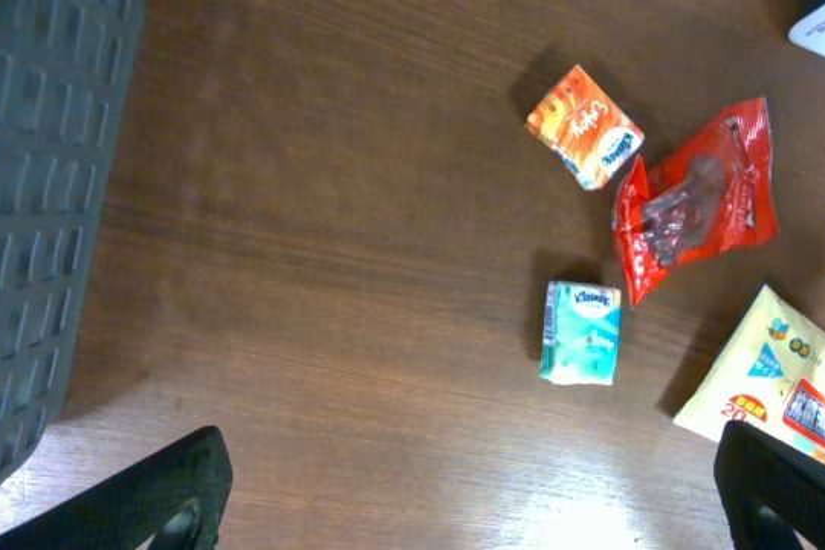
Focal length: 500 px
<question>Which edge of the image, left or right, is the orange packet at (578, 122) closer to than the gripper is?</question>
<answer>right</answer>
<question>Of the two upright gridlines in a rule-of-thirds overlay, which one, left or right, is more distant from the orange packet at (578, 122)?</question>
<answer>left</answer>
